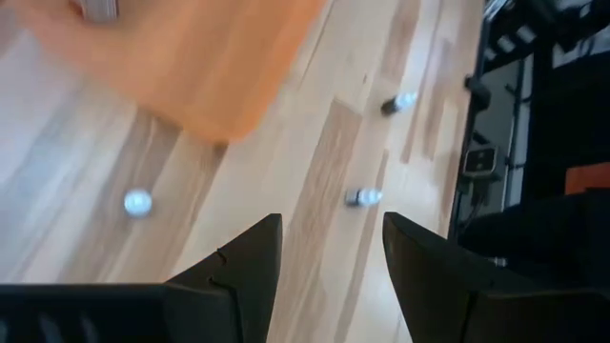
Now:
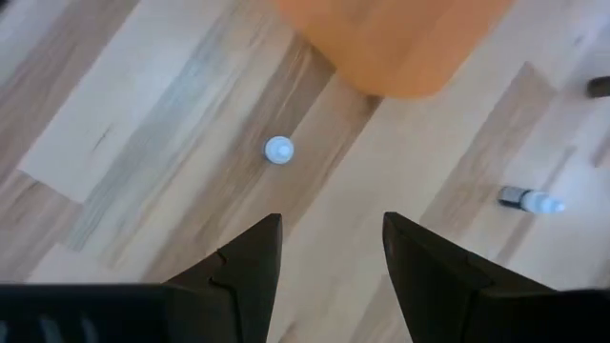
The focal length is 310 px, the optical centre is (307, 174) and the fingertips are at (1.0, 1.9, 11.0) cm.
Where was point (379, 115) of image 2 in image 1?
[229, 158]
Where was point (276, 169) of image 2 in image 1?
[143, 222]
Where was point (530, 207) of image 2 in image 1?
[362, 202]
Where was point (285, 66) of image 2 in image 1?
[135, 134]
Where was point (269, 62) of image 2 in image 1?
[118, 133]
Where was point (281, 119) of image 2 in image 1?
[140, 178]
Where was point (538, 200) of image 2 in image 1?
[366, 194]
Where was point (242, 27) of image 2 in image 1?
[86, 110]
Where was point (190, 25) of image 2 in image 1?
[29, 116]
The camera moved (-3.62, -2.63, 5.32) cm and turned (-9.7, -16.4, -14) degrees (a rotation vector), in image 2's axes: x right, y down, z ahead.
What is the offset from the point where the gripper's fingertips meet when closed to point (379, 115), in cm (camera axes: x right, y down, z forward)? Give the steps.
Match in image 1: (229, 158)
Lens distortion: small
With the camera's turn undone = (229, 158) rotated by (9.7, 16.4, 14) degrees = (330, 98)
Disparity in x = 330 − 379 = -49 px
Pixels from centre = 330 − 307 = 23 px
Depth = (focal length × move right − pixels from centre × move ahead) ÷ disparity = (310 × (-3.62) − 23 × 5.32) ÷ (-49) = (-1122.2 − 122.36) ÷ (-49) = -1244.56 ÷ (-49) = 25.4 cm
Right of the camera = (x − centre x) × depth ÷ focal length = (379 − 307) × 25.4 ÷ 310 = 5.9 cm
Down from the camera = (y − centre y) × depth ÷ focal length = (115 − 174) × 25.4 ÷ 310 = -4.8 cm
From the fingertips = (right, down, depth) − fingertips = (5.9, -4.8, 25.4) − (1.0, 1.9, 11.0) = (4.9, -6.7, 14.4) cm
Would closing now pinch that exact spot? no
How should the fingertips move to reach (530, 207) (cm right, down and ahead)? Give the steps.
Match in image 1: (362, 202)
Lens distortion: small
With the camera's turn undone = (362, 202) rotated by (9.7, 16.4, 14) degrees = (457, 175)
Disparity in x = 457 − 530 = -73 px
Pixels from centre = 457 − 307 = 150 px
Depth = (focal length × move right − pixels from centre × move ahead) ÷ disparity = (310 × (-3.62) − 150 × 5.32) ÷ (-73) = (-1122.2 − 798) ÷ (-73) = -1920.2 ÷ (-73) = 26.3 cm
Right of the camera ≈ 19.2 cm
Down from the camera ≈ 2.8 cm
From the fingertips = (right, down, depth) − fingertips = (19.2, 2.8, 26.3) − (1.0, 1.9, 11.0) = (18.2, 0.9, 15.3) cm
Would closing now pinch that exact spot? no
